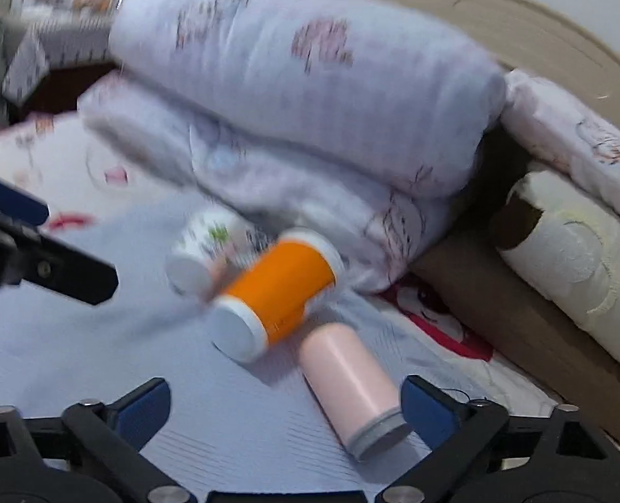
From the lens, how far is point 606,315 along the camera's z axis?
39.4 cm

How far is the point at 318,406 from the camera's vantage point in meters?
0.33

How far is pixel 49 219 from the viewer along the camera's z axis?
17.40 inches

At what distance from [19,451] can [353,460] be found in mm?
287

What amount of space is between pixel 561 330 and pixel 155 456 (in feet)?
1.64

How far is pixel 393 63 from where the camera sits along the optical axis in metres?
0.38

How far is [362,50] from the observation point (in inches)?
15.48

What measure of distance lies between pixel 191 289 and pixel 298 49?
29.8 centimetres

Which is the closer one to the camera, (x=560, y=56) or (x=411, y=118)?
(x=411, y=118)

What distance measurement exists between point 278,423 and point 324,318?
14.8cm

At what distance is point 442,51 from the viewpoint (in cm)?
37.4

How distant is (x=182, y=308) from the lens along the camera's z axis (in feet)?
1.22

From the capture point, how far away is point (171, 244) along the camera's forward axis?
1.483 ft

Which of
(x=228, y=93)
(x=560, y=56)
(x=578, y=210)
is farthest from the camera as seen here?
(x=560, y=56)

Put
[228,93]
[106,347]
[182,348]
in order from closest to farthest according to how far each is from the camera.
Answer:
[106,347], [182,348], [228,93]

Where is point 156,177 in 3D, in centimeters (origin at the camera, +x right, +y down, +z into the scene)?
(-24.8, -12.5, 60.7)

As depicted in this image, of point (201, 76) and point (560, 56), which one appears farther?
point (560, 56)

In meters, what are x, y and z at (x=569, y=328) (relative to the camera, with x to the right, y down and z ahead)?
(0.355, 0.094, 0.449)

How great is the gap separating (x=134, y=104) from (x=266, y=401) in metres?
0.51

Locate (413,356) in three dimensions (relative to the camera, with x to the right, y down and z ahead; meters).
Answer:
(0.116, 0.115, 0.419)

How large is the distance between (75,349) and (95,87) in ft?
1.83

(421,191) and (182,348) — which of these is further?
(421,191)

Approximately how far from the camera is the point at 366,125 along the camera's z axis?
421mm
